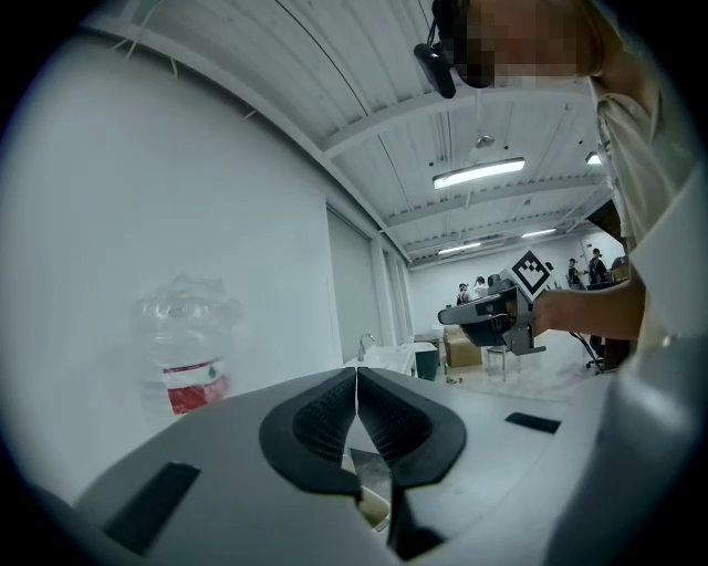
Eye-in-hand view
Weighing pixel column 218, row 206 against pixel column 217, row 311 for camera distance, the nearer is pixel column 217, row 311.
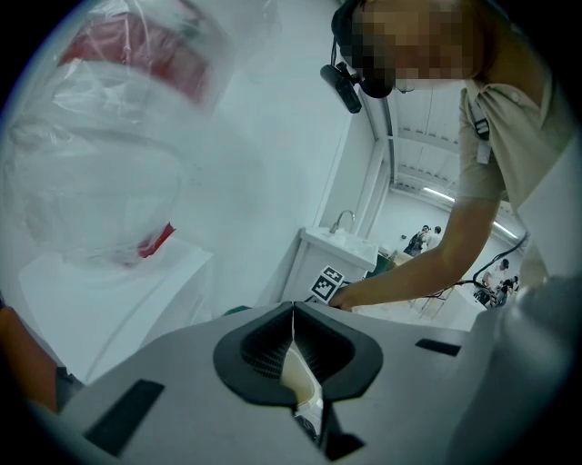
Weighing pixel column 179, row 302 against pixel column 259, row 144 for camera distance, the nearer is pixel column 179, row 302.
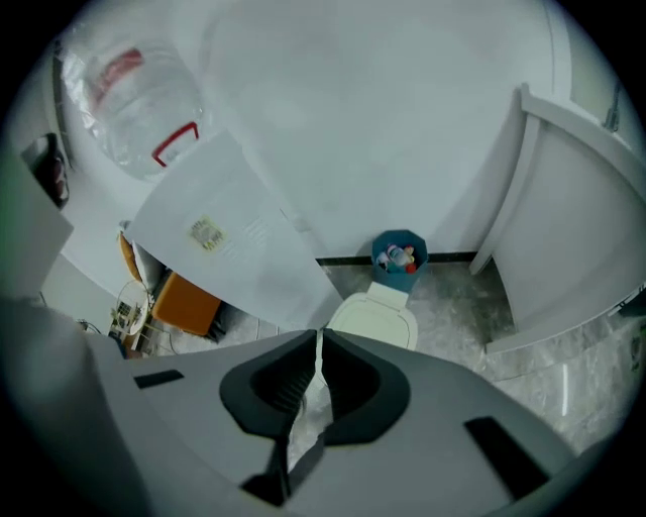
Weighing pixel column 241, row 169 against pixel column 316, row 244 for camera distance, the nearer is pixel column 241, row 169.
